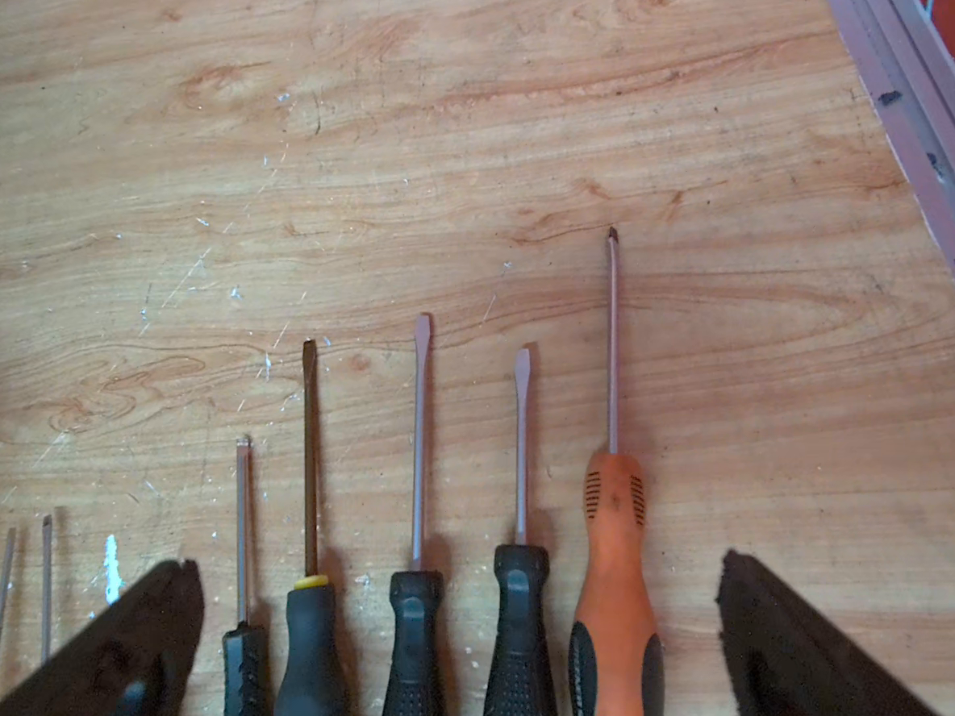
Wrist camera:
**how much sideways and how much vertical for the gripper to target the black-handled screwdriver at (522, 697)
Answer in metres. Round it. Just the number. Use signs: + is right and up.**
+0.02, -0.11

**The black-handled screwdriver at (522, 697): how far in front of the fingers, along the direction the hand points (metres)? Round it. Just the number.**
0.04

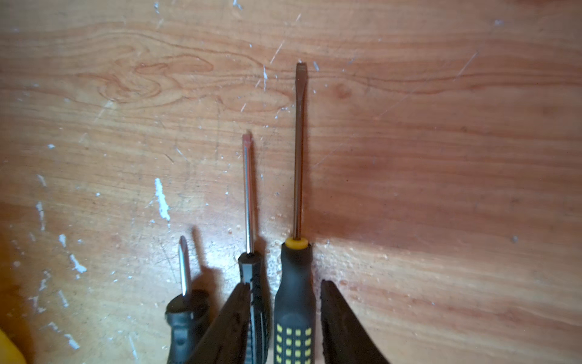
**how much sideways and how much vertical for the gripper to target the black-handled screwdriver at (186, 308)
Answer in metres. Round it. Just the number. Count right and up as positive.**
-0.06, -0.03

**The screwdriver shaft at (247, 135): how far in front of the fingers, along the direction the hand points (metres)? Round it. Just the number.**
0.06

